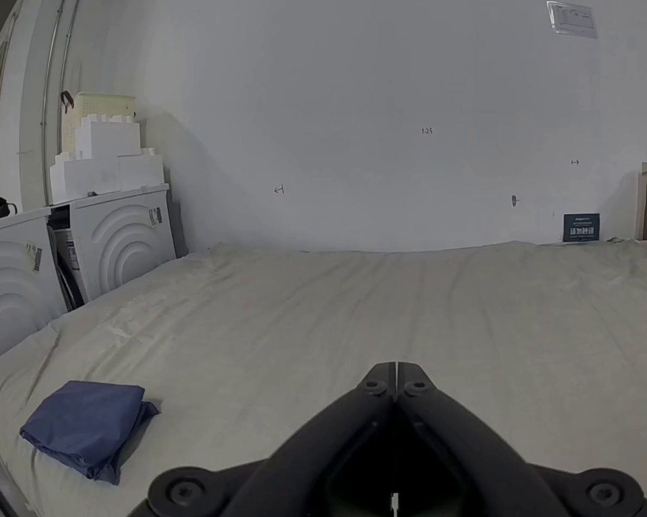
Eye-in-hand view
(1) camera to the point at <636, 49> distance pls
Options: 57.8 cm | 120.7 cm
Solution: 57.8 cm
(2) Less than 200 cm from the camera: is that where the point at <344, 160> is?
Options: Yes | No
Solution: Yes
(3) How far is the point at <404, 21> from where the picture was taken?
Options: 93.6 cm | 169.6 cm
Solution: 93.6 cm
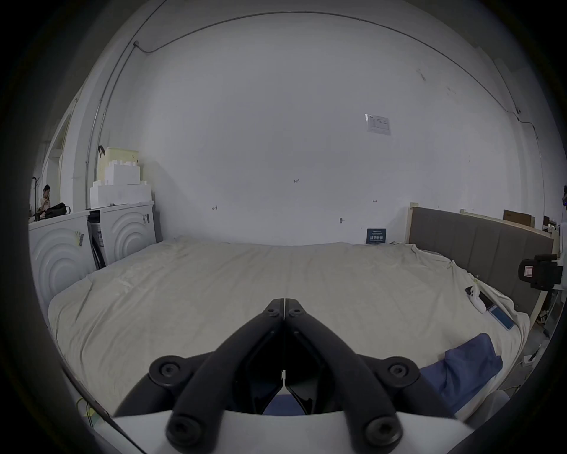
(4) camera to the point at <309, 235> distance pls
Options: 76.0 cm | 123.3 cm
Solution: 123.3 cm
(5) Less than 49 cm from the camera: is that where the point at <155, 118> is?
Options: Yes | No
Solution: No
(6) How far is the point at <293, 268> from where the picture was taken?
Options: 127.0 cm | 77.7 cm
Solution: 77.7 cm
